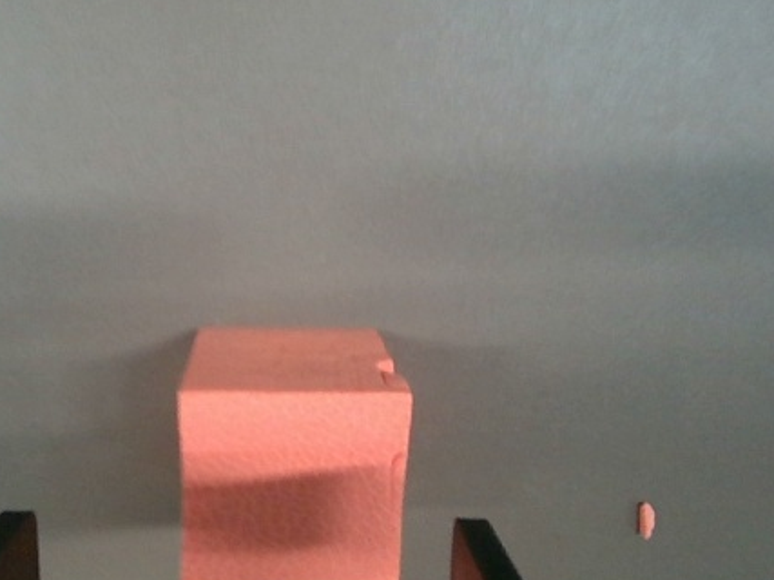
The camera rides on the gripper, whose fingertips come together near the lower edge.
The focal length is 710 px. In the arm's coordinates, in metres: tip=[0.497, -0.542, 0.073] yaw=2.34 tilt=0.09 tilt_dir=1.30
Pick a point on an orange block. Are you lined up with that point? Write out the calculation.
Orange block: at (296, 466)
Spot straight below the gripper: (247, 528)
Offset right in the image ≈ 0.012 m
Offset up in the image ≈ 0.016 m
Image right, in the arm's axes = (cos(yaw), sin(yaw)) = (cos(2.34), sin(2.34)) = (-0.696, 0.718)
Image up, in the arm's axes = (-sin(yaw), cos(yaw)) = (-0.718, -0.696)
Move = offset right * image right + offset up * image up = 0.012 * (-0.696, 0.718) + 0.016 * (-0.718, -0.696) = (-0.020, -0.003) m
Target = tip + move = (0.497, -0.542) + (-0.020, -0.003) = (0.477, -0.545) m
Distance to move = sqrt((-0.020)^2 + (-0.003)^2) = 0.02022 m
Lined up (within 0.02 m)? 0.02022 >= 0.02, so no
